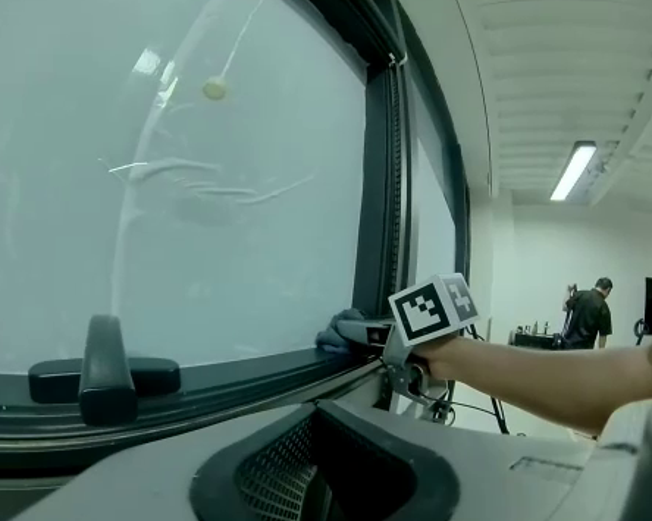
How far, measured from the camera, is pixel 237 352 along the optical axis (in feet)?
0.778

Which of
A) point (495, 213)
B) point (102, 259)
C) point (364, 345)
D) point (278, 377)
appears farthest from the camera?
point (495, 213)

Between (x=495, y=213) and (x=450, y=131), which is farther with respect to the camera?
(x=495, y=213)

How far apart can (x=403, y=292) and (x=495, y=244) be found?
2.762m

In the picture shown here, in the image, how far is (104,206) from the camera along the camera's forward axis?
0.136 meters

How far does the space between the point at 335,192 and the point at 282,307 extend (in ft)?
0.744

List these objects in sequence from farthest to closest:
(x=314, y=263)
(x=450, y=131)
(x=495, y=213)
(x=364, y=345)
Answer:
(x=495, y=213), (x=450, y=131), (x=314, y=263), (x=364, y=345)

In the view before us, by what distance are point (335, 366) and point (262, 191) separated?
0.824ft

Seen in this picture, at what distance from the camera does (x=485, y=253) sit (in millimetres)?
2292

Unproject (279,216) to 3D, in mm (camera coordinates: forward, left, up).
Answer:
(296, 62, 61)

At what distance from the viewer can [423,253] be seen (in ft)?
2.957

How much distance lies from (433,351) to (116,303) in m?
0.335

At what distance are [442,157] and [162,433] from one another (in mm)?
1940

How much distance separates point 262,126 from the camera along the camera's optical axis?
27.1 centimetres

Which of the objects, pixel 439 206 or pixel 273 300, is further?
pixel 439 206

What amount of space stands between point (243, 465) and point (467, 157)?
2.736 meters

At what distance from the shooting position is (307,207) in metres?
0.340

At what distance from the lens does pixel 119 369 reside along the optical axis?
5.3 centimetres

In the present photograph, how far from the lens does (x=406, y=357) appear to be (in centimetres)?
23.9

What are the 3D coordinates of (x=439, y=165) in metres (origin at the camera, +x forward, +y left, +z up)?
(1.359, -0.753, 0.637)

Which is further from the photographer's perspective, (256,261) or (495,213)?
(495,213)

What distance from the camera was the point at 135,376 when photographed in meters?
0.111

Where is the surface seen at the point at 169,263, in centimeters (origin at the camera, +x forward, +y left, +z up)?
(18.2, 14.9, 0.0)
